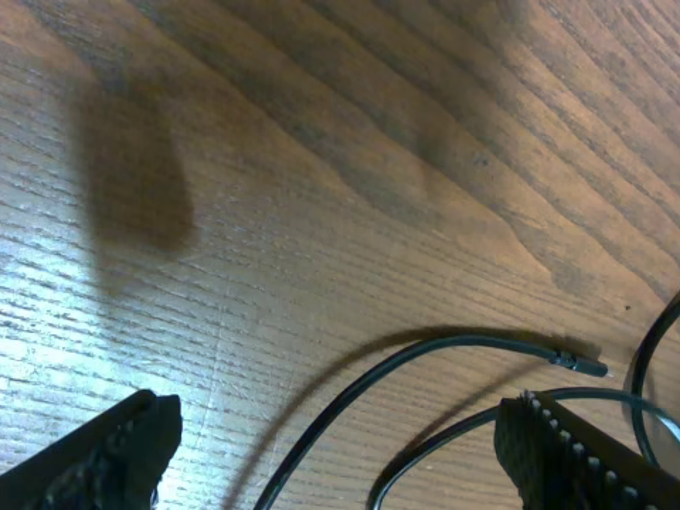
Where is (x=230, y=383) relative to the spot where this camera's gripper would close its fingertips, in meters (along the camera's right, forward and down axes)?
(-0.033, 0.045, 0.005)

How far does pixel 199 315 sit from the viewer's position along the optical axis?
132 millimetres

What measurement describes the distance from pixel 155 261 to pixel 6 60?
0.056m

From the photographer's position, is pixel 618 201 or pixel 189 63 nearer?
pixel 189 63

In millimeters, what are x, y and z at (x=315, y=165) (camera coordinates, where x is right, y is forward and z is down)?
(-7, 132, -26)

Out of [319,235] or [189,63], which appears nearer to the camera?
[189,63]

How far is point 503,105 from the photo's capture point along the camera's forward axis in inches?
5.77

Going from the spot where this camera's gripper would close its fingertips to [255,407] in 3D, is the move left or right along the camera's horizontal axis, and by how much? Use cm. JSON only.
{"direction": "left", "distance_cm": 2.6}

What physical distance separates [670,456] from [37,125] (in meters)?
0.298

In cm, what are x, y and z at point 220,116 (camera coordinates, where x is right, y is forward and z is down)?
(-3.1, 12.0, -3.6)

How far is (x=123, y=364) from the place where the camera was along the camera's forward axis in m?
0.129

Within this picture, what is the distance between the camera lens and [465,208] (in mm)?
152

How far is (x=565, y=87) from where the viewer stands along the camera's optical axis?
0.501 feet

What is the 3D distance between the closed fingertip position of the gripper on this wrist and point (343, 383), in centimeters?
5.9

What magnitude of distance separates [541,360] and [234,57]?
15.6 cm

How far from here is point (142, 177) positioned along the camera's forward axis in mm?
118

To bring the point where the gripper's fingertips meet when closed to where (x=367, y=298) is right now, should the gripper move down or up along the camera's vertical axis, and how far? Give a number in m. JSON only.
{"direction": "up", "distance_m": 0.020}

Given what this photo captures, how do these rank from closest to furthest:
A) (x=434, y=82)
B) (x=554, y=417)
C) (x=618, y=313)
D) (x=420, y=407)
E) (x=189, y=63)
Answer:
(x=554, y=417)
(x=189, y=63)
(x=434, y=82)
(x=420, y=407)
(x=618, y=313)

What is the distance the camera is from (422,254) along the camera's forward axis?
15.1 cm

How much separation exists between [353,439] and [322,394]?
23mm

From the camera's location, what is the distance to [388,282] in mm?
150

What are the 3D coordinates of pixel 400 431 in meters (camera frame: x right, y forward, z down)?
(0.022, 0.167, 0.064)

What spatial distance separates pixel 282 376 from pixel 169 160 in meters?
0.073

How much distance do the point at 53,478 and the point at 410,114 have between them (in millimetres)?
120

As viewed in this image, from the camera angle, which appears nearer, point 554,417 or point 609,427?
point 554,417

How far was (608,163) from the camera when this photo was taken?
0.167m

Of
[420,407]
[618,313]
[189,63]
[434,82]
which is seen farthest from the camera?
[618,313]
